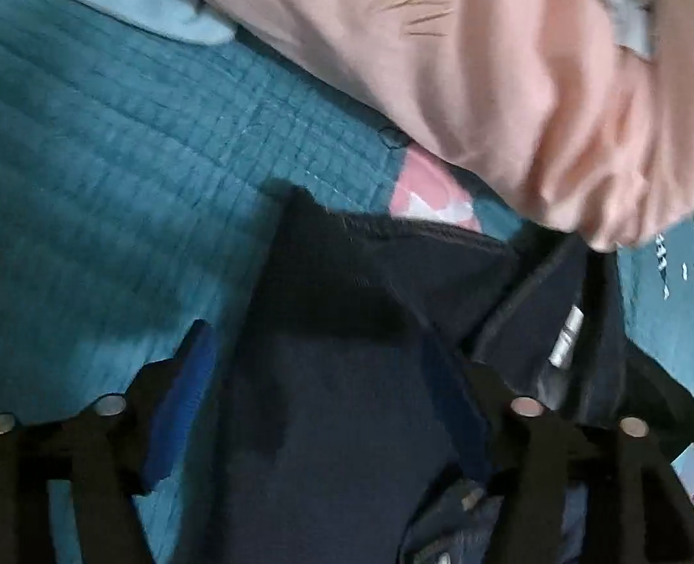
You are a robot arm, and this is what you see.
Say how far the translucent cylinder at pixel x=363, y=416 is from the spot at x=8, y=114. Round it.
I can't find the translucent cylinder in this picture.
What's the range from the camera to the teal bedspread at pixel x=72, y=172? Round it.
0.11 m or so.
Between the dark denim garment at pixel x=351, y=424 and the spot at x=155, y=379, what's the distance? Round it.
approx 0.10 m
